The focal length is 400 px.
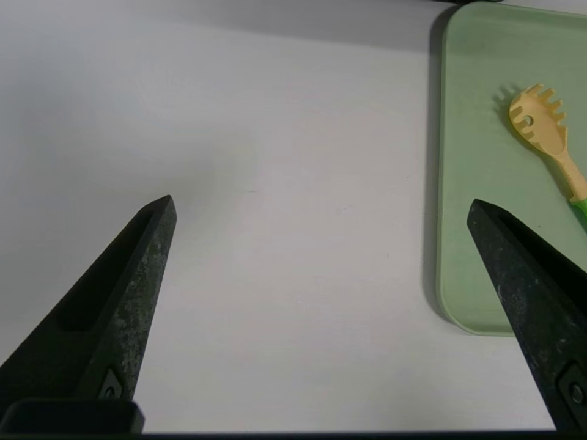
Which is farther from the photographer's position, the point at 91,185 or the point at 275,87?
the point at 275,87

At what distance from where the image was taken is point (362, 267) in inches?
11.87

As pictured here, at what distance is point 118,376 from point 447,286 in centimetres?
27.2

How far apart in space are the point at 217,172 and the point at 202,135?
31 mm

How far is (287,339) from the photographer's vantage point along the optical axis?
29.0cm

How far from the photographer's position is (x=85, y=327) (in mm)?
75

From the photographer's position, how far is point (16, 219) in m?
0.283

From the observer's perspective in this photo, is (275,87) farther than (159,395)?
Yes

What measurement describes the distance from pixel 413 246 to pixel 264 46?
199 mm

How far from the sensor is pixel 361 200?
1.010 feet

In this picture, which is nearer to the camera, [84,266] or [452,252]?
[84,266]

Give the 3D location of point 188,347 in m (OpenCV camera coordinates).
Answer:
(-0.076, 0.092, 0.283)

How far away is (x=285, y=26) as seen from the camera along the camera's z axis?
32.1 centimetres

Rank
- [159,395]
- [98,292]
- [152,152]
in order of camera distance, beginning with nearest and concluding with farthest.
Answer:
[98,292], [159,395], [152,152]

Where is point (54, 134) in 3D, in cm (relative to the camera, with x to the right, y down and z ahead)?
(-18.0, -6.5, 29.3)

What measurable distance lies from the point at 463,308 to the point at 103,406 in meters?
0.295

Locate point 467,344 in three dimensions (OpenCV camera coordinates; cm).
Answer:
(13.4, 9.6, 30.1)

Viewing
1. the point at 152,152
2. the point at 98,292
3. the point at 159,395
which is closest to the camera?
the point at 98,292

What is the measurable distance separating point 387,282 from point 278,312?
8.6 cm

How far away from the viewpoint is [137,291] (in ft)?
0.297

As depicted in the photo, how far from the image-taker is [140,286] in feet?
0.306

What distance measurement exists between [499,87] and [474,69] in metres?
0.026

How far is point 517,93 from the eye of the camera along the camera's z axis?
330mm
